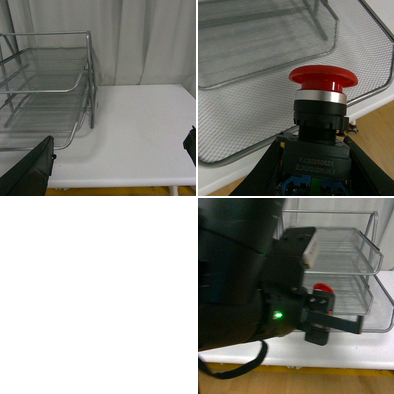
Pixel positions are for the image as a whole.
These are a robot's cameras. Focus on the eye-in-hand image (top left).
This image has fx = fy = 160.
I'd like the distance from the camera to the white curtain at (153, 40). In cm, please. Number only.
62.0
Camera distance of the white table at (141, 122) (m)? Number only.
0.521
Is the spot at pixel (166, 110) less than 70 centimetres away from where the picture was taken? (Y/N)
Y
